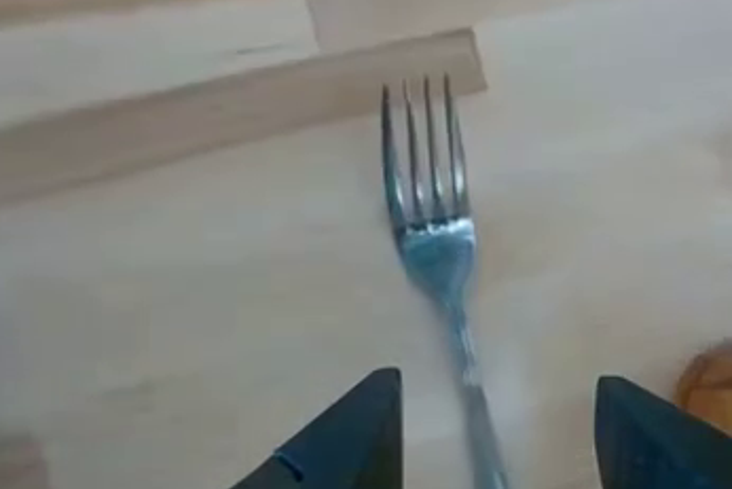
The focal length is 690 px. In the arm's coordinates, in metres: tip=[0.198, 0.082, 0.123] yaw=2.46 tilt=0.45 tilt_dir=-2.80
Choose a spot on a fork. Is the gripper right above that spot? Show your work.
Fork: pixel (445, 299)
Spot straight below the gripper: (387, 351)
Error right in the image ≈ 0.020 m
Error up in the image ≈ 0.017 m
Image right, in the arm's axes = (cos(yaw), sin(yaw)) = (cos(2.46), sin(2.46)) = (-0.777, 0.630)
Image up, in the arm's axes = (-sin(yaw), cos(yaw)) = (-0.630, -0.777)
Move = error right × image right + error up × image up = 0.020 × (-0.777, 0.630) + 0.017 × (-0.630, -0.777) = (-0.026, -0.001) m
Goal = tip + move = (0.198, 0.082) + (-0.026, -0.001) = (0.172, 0.081) m
Distance to move = √((-0.026)² + (-0.001)²) = 0.026 m
Lined up (within 0.02 m)? 0.026 ≥ 0.02, so no
